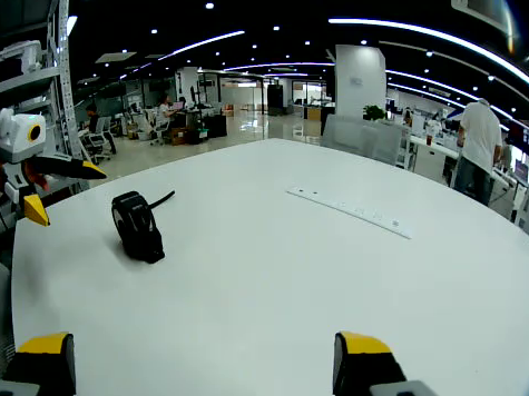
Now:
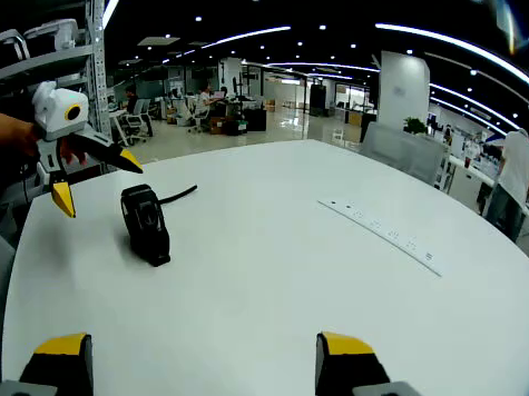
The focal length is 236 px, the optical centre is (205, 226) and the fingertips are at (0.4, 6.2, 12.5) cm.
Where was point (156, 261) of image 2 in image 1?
[152, 258]
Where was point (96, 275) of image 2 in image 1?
[94, 280]
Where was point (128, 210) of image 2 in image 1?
[121, 216]
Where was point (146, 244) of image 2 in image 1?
[140, 244]
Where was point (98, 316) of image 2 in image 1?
[98, 320]
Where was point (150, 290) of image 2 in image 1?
[146, 290]
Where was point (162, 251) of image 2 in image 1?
[157, 248]
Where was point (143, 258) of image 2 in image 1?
[137, 259]
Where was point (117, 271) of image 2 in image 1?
[113, 275]
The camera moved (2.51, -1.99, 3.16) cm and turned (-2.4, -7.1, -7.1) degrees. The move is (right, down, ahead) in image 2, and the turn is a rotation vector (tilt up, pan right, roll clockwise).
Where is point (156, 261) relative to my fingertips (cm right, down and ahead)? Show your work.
Match in image 1: (152, 258)
Lens distortion: small
Without the rotation = (152, 258) rotated by (2.4, 7.1, 7.1) degrees = (179, 243)
Parallax in x = 179 - 156 = 23 px
Pixels from centre = 179 - 205 = -26 px
Depth = (focal length * move right - pixels from centre * move ahead) / parallax = (236 * 2.51 - (-26) * 3.16) / 23 = (592.36 - (-82.16)) / 23 = 674.52 / 23 = 29.3 cm
Right of the camera ≈ -6.3 cm
Down from the camera ≈ 4.5 cm
Offset = (right, down, depth) - fingertips = (-6.3, 4.5, 29.3) - (0.4, 6.2, 12.5) = (-6.7, -1.7, 16.8) cm
Between the fingers? no
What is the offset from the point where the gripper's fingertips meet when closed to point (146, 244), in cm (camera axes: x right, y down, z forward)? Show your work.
Match in image 1: (140, 244)
Lens distortion: small
Without the rotation = (140, 244) rotated by (2.4, 7.1, 7.1) degrees = (170, 228)
Parallax in x = 170 - 146 = 24 px
Pixels from centre = 170 - 205 = -35 px
Depth = (focal length * move right - pixels from centre * move ahead) / parallax = (236 * 2.51 - (-35) * 3.16) / 24 = (592.36 - (-110.6)) / 24 = 702.96 / 24 = 29.3 cm
Right of the camera ≈ -7.6 cm
Down from the camera ≈ 2.3 cm
Offset = (right, down, depth) - fingertips = (-7.6, 2.3, 29.3) - (0.4, 6.2, 12.5) = (-8.0, -3.9, 16.8) cm
Between the fingers? no
